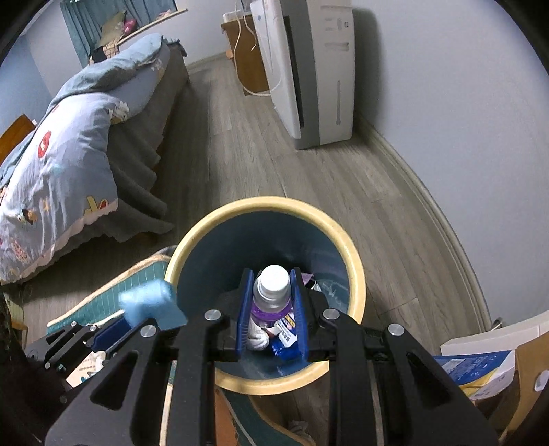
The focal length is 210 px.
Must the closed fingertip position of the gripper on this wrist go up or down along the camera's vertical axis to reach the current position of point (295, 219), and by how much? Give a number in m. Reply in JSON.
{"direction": "up", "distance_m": 0.044}

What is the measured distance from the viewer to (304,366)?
0.223m

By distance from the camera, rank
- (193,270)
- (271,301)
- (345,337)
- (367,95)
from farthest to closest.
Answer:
(367,95) → (193,270) → (271,301) → (345,337)

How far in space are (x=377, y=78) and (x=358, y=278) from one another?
62.7 cm

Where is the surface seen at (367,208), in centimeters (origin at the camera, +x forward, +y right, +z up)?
(57.2, 28.0, 4.6)

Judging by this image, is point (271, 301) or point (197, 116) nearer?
point (271, 301)

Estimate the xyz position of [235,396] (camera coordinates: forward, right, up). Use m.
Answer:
(0.228, -0.052, -0.249)

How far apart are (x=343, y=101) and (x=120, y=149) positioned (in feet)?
2.325

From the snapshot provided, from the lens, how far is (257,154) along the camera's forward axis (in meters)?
0.771

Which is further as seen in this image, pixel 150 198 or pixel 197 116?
pixel 197 116

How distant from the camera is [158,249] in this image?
0.621 meters

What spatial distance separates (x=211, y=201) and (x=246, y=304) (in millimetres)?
633

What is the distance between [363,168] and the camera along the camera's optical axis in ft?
2.140

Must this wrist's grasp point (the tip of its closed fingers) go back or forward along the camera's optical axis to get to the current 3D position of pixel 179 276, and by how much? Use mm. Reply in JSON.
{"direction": "forward", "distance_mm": 143}

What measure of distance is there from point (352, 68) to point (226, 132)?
618mm

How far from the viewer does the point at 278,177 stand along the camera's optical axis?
68.9 cm

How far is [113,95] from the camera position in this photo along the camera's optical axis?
404mm

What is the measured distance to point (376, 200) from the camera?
580mm

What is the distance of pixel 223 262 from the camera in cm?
36.0

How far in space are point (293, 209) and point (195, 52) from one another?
293.6 centimetres

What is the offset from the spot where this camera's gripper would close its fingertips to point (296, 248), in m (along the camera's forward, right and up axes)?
(0.248, 0.044, -0.007)

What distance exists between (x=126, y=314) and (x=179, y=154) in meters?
0.900

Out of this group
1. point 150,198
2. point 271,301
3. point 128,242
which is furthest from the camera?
point 128,242

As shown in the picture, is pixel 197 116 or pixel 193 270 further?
pixel 197 116

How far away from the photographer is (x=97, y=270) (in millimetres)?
623

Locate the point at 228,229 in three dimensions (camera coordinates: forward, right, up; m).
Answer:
(0.322, -0.066, -0.008)

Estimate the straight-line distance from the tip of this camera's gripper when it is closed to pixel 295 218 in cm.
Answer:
17.9
